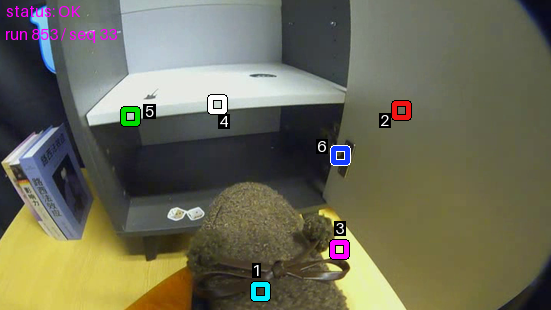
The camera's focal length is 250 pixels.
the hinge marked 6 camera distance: 360 millimeters.
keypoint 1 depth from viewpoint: 101 millimeters.
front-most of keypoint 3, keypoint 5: Keypoint 5.
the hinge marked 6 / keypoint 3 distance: 246 millimeters.
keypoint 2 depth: 245 millimeters.
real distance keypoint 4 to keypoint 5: 99 millimeters.
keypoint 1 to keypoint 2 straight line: 240 millimeters.
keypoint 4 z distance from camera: 271 millimeters.
